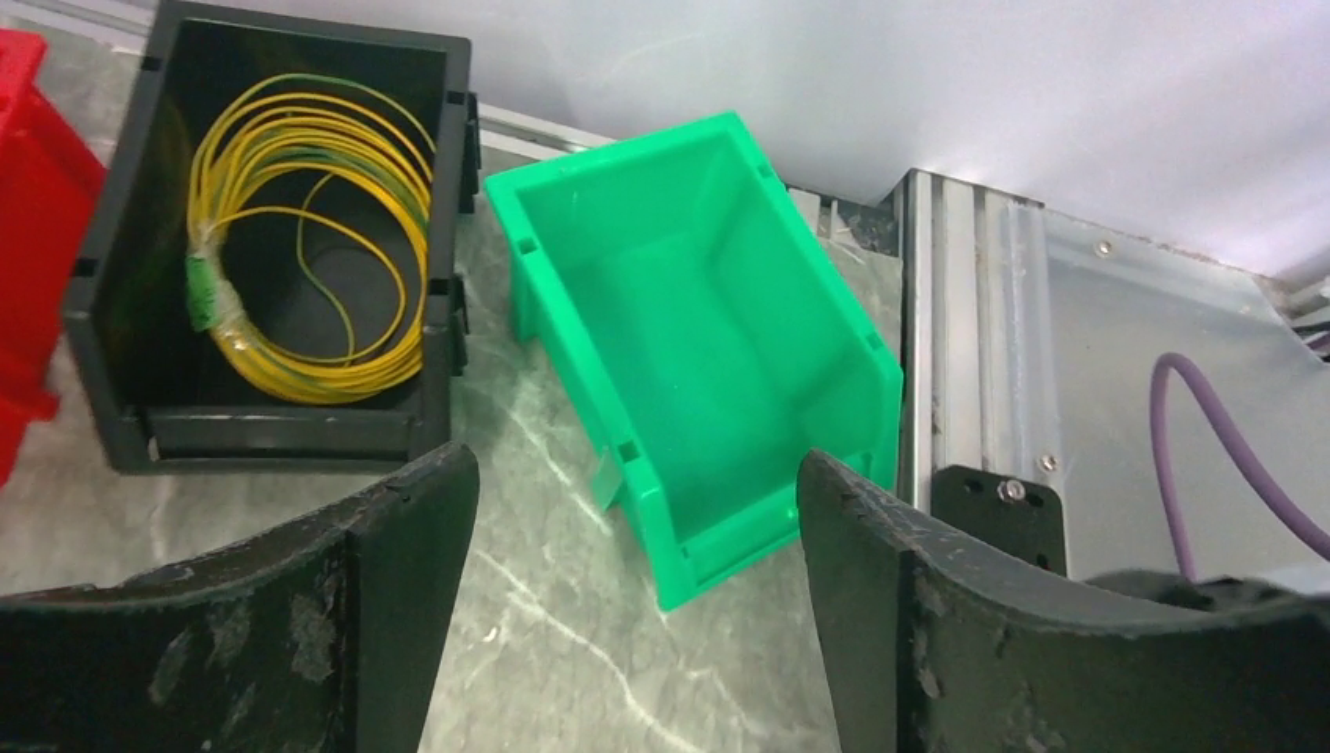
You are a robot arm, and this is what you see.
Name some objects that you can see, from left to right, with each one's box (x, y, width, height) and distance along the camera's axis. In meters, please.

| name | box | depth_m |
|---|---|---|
| black plastic bin | [64, 0, 414, 472] | 0.260 |
| yellow cable coil | [187, 74, 246, 331] | 0.293 |
| green plastic bin | [486, 113, 416, 496] | 0.347 |

